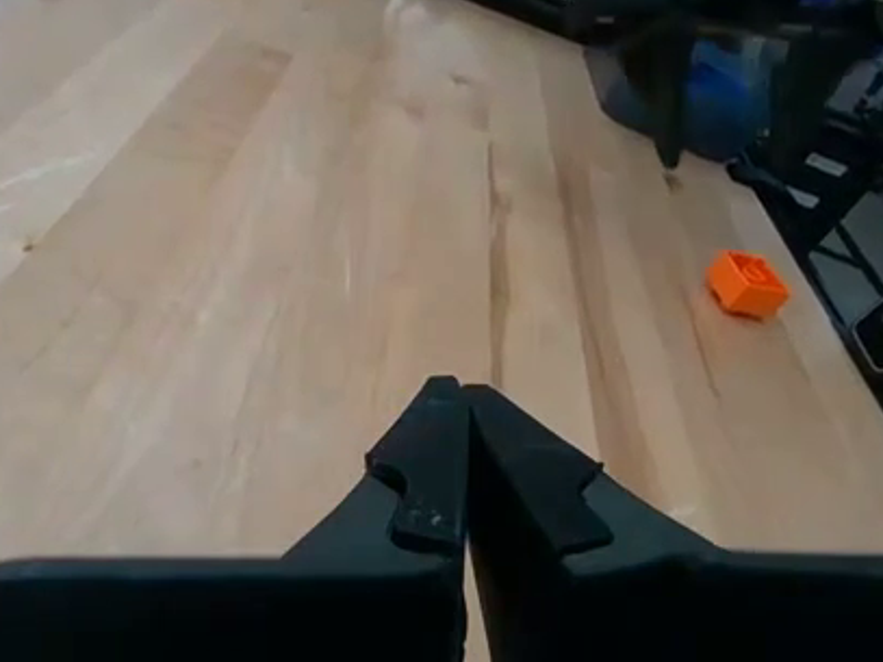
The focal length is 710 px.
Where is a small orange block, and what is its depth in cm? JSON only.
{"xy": [743, 281], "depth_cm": 40.2}
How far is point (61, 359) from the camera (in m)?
0.235
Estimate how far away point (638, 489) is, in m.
0.279
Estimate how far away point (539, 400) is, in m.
0.299
